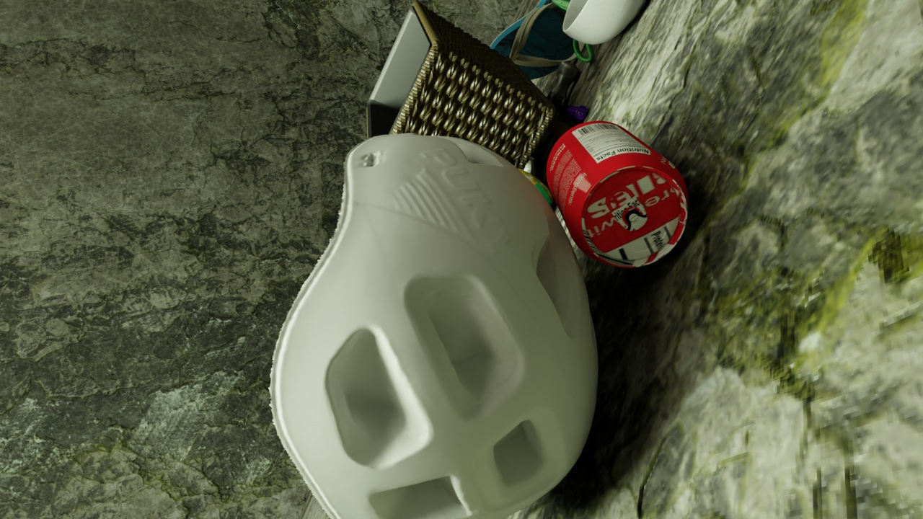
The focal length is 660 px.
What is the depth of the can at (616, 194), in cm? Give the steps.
Opposite edges: (616, 123), (616, 266)
Actual size ≈ 9.7 cm
Size in pixels = 266 − 123 = 143 px
Depth = focal length × actual size / size in pixels = 660 × 9.7 / 143 = 44.8 cm
